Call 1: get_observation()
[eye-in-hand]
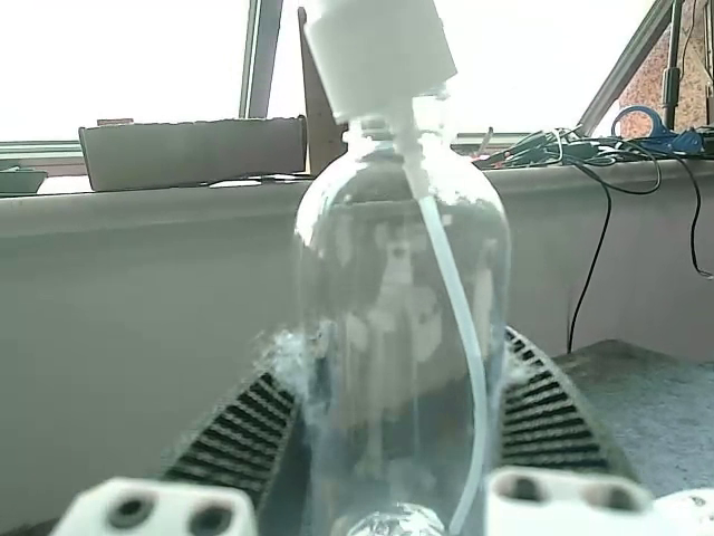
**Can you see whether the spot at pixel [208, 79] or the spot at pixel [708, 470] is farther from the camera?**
The spot at pixel [208, 79]

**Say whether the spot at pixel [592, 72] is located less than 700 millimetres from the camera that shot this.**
No

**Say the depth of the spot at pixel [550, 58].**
1050 millimetres

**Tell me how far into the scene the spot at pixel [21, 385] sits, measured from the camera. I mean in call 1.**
409 millimetres

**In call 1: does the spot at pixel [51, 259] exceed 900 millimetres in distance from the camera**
No

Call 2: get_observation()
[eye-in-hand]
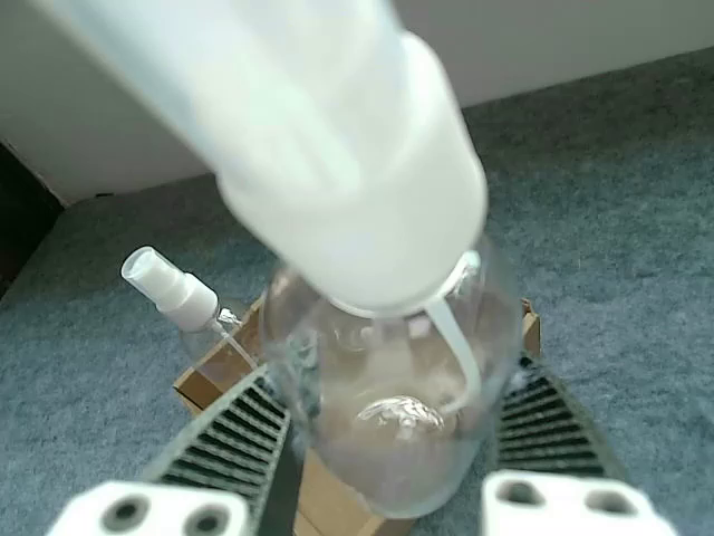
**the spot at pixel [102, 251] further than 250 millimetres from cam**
Yes

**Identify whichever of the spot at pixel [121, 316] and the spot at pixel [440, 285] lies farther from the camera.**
The spot at pixel [121, 316]

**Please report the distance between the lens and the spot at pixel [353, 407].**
96 millimetres

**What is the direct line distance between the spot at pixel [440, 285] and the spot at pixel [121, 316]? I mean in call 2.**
425 millimetres

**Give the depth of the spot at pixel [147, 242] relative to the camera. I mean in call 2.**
504 millimetres

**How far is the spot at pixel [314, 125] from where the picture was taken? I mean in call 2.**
60 millimetres

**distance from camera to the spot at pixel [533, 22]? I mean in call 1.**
1010 millimetres

